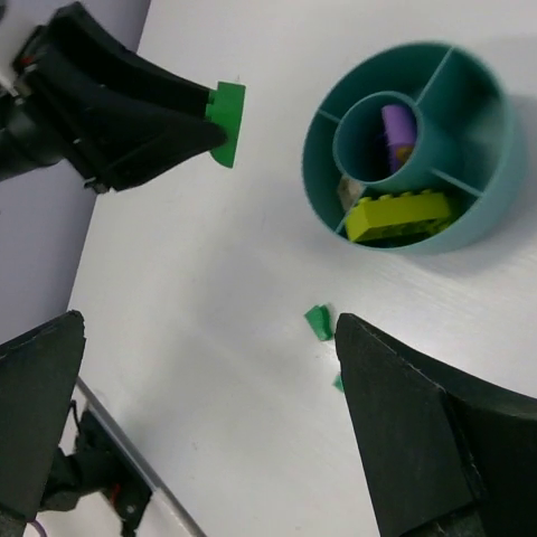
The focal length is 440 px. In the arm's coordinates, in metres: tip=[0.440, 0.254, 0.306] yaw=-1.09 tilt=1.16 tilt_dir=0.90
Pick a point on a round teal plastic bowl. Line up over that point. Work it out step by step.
Round teal plastic bowl: at (452, 90)
Spot straight below the gripper: (465, 318)
Gap right in the picture ≈ 0.020 m (measured in the arm's xy plane; from this camera angle, the point appears left of the landing spot)
Gap up in the picture ≈ 0.163 m
Picture right, in the arm's axes = (cos(yaw), sin(yaw)) = (cos(-1.09), sin(-1.09)) = (0.462, -0.887)
Picture up, in the arm's axes = (-sin(yaw), cos(yaw)) = (0.887, 0.462)
Move = gap right × picture right + gap up × picture up = 0.020 × (0.462, -0.887) + 0.163 × (0.887, 0.462) = (0.154, 0.058) m
Target = tip + move = (0.440, 0.254) + (0.154, 0.058) = (0.594, 0.312) m
Length of the move = √(0.154² + 0.058²) = 0.165 m
Lined up already (within 0.02 m)? 0.165 ≥ 0.02, so no
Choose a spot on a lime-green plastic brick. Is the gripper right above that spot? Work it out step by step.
Lime-green plastic brick: at (410, 213)
Spot straight below the gripper: (465, 318)
Gap right in the picture ≈ -0.006 m
Gap up in the picture ≈ 0.073 m
Picture right, in the arm's axes = (cos(yaw), sin(yaw)) = (cos(-1.09), sin(-1.09)) = (0.462, -0.887)
Picture up, in the arm's axes = (-sin(yaw), cos(yaw)) = (0.887, 0.462)
Move = gap right × picture right + gap up × picture up = -0.006 × (0.462, -0.887) + 0.073 × (0.887, 0.462) = (0.062, 0.039) m
Target = tip + move = (0.440, 0.254) + (0.062, 0.039) = (0.502, 0.293) m
Length of the move = √(0.062² + 0.039²) = 0.073 m
Lined up (within 0.02 m)? 0.073 ≥ 0.02, so no
